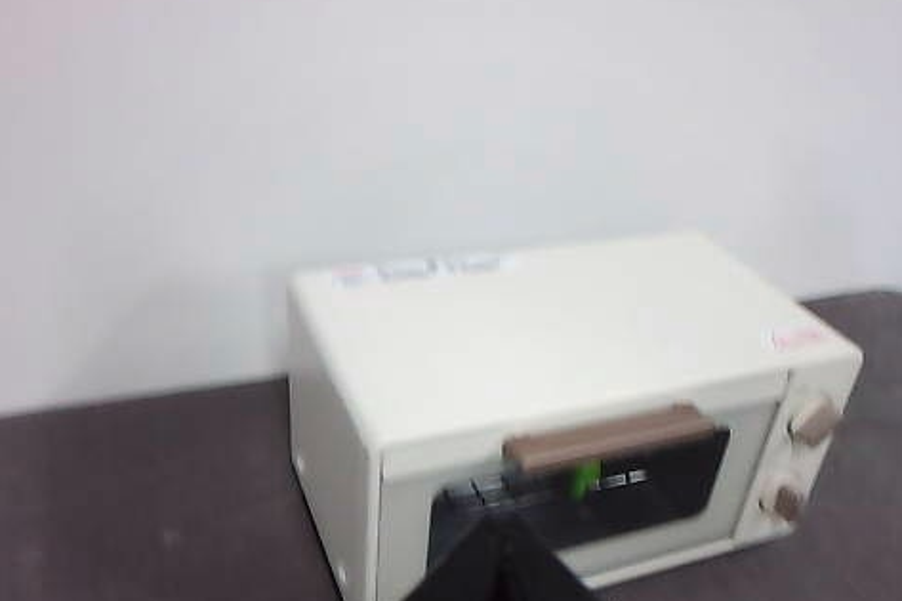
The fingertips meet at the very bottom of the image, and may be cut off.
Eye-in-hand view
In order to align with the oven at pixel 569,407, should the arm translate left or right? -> Right
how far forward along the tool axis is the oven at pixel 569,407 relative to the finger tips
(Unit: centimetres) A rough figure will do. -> 37cm
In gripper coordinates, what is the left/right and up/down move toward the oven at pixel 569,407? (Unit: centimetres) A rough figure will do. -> 4cm to the right and 13cm down
